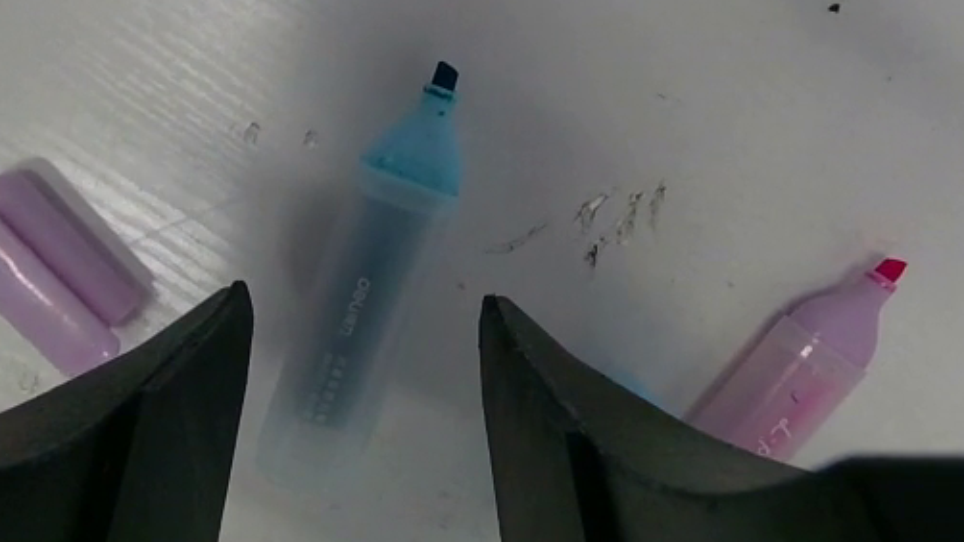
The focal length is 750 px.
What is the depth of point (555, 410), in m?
0.089
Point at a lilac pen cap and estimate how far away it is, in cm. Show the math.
Location: (10, 239)
Edge pixels: (1, 314), (86, 230)
Apparent span = sqrt((86 - 1)**2 + (314 - 230)**2) = 120 px
Actual span ~ 2.4 cm
Distance = focal length * actual span / apparent span = 750 * 2.4 / 120 = 15.0 cm
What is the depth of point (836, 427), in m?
0.191
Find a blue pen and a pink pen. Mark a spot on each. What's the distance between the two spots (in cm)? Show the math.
Blue pen: at (331, 387), depth ~ 18.1 cm
Pink pen: at (813, 358), depth ~ 17.2 cm
Offset across the image ~ 11.2 cm
Depth offset = 18.1 - 17.2 = 0.9 cm
Distance = sqrt(offset across the image**2 + depth offset**2) = sqrt(11.2**2 + 0.9**2) = 11.2 cm
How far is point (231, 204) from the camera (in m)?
0.169
